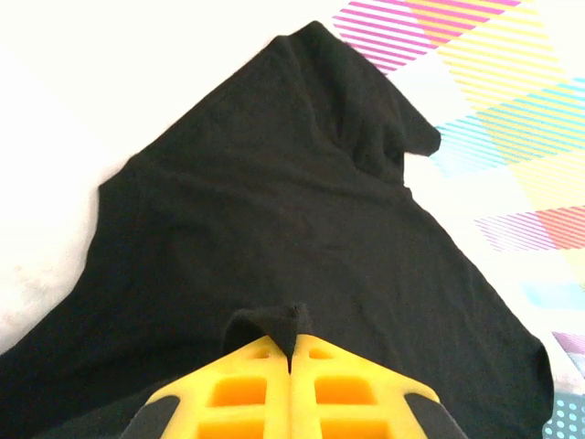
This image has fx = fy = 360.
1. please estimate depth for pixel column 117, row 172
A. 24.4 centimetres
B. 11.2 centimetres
A
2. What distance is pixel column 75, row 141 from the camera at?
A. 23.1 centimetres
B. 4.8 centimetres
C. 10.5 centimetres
A
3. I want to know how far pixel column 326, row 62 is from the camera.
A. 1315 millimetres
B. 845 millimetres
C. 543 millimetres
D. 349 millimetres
D
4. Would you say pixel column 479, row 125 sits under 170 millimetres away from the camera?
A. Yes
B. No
B
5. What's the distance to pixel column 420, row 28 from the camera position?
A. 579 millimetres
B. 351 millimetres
B
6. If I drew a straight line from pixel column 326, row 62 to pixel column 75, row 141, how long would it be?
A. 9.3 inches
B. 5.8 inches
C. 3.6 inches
A
